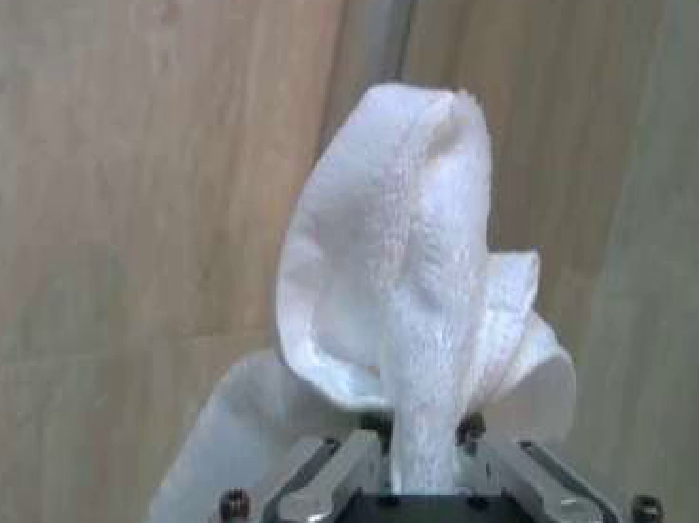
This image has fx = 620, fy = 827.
Input: Need depth of the spot at (288,168) from the camera.
Output: Around 459 millimeters.
Input: how far apart the spot at (191,151) and the bunched towel at (401,274)
Output: Around 256 millimeters.
Input: From where this photo was taken, how far away is the spot at (191,151)?
Output: Around 394 millimeters.
Input: By how much does the camera's distance to the bunched towel at (401,274) exceed its distance to the spot at (512,463)?
Output: Around 23 millimeters.
Input: Which is closer to the camera if you compare the spot at (144,389) and the spot at (429,476)?
Output: The spot at (429,476).
Input: how far between the spot at (27,244) and the spot at (144,389)
Output: Around 109 millimeters.
Input: Give me the direct distance from the spot at (356,437) to the spot at (429,476).
Output: Around 20 millimeters.
Input: 200 millimeters: is the spot at (27,244) farther than that from the camera? Yes or no?
Output: Yes.
